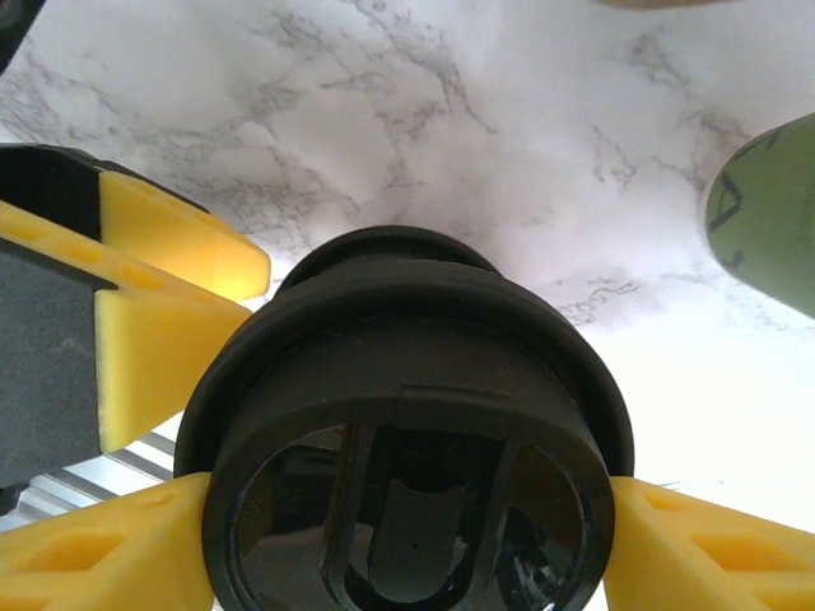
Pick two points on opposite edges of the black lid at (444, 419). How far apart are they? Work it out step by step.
Real size ≈ 8.0 cm
Edges: (184, 419), (627, 419)
Size in pixels = 627 - 184 = 443 px
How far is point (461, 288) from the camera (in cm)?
8.1
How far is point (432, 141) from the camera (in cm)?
22.1
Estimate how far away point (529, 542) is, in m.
0.083
